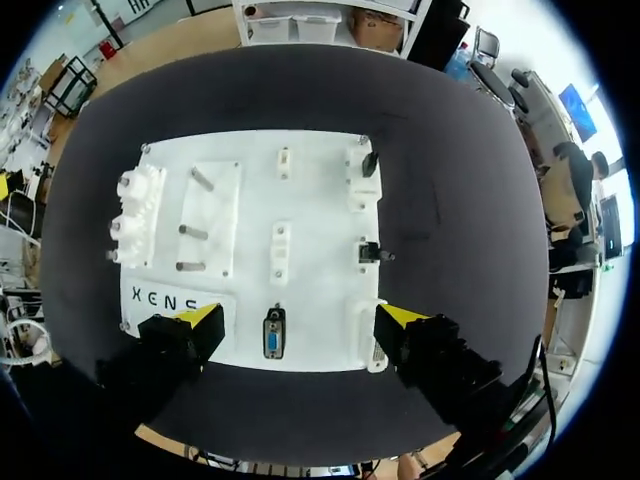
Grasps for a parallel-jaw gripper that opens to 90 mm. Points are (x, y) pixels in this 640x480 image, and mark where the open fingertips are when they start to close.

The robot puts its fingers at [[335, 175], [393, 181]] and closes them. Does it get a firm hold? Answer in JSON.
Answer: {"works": true}

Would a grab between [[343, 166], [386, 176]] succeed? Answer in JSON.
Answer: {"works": true}

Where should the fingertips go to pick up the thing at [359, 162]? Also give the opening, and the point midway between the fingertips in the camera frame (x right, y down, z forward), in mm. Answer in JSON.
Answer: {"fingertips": [[339, 150], [390, 193]], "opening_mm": 62, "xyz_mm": [52, -58, 185]}

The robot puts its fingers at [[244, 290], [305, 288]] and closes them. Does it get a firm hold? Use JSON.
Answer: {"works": false, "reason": "misses"}

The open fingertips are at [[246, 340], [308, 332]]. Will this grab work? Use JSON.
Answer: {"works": true}

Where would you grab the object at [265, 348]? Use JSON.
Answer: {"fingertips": [[255, 329], [297, 330]]}

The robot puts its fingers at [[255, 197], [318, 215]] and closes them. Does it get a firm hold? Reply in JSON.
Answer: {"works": false, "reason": "misses"}

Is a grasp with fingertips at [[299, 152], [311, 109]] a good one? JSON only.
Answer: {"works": false, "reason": "misses"}

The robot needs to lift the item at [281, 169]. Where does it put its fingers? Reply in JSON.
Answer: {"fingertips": [[267, 162], [303, 168]]}

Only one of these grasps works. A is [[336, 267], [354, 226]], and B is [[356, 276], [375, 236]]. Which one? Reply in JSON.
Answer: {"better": "B", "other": "slips"}

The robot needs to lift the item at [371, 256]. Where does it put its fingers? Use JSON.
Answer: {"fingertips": [[361, 278], [377, 237]]}

